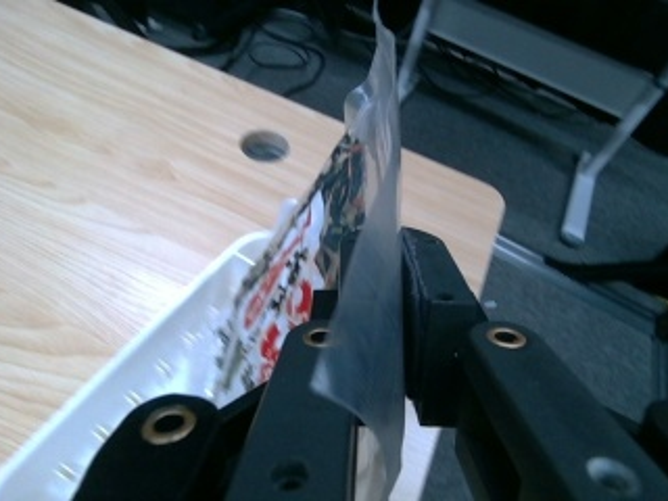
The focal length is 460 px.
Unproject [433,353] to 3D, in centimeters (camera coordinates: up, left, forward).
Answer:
(-1.8, -1.7, 7.8)

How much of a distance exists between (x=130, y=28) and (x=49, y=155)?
127.9 cm

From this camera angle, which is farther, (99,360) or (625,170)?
(625,170)

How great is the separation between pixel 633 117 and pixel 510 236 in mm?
527

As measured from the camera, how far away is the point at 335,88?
1607mm

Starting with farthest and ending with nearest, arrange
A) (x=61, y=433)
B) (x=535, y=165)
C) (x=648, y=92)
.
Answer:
1. (x=535, y=165)
2. (x=648, y=92)
3. (x=61, y=433)

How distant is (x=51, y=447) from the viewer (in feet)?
0.805

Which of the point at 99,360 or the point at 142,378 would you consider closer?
the point at 142,378

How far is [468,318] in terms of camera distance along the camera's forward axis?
0.252 ft

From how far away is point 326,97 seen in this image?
5.151ft

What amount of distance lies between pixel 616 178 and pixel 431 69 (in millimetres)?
800

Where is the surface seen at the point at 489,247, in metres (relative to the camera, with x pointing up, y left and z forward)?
(0.003, -0.150, 0.432)

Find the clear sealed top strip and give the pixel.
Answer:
(372, 259)

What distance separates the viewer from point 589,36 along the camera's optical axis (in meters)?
1.309

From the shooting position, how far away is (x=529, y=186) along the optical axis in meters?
1.465

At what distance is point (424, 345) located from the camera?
7.8 cm

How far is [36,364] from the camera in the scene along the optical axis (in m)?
0.305

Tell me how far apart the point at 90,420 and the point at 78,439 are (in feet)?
0.036
